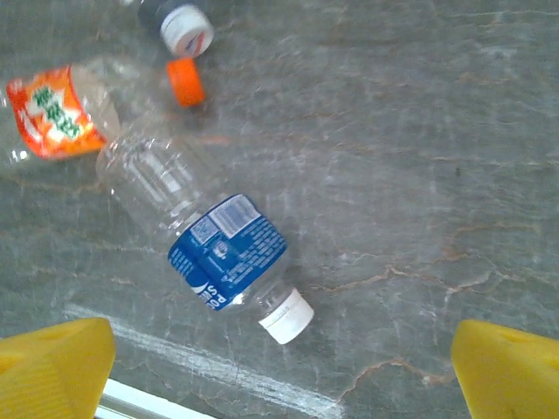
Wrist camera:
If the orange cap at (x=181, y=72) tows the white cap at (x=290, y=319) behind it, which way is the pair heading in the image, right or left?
left
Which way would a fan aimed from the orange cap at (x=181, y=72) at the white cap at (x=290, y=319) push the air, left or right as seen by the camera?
right
